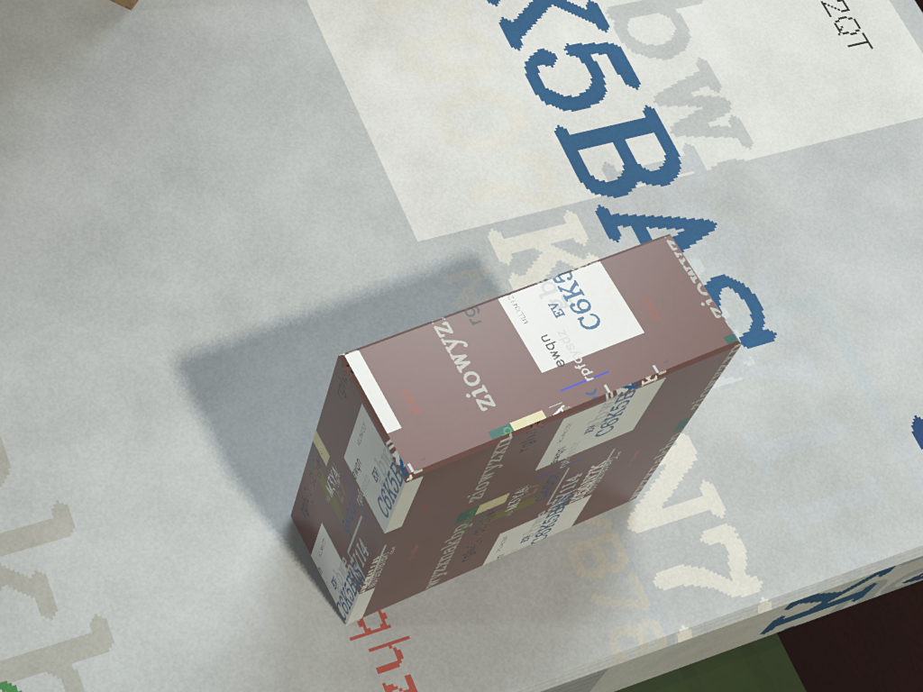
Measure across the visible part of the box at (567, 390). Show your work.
Physical span ≈ 10.6 cm
Endpoints: (292, 511), (726, 322)
Apparent span = sqrt((726 - 292)^2 + (511 - 322)^2) = 473 px
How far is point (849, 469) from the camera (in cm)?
43.6
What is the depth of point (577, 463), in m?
0.371
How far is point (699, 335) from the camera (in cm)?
35.4
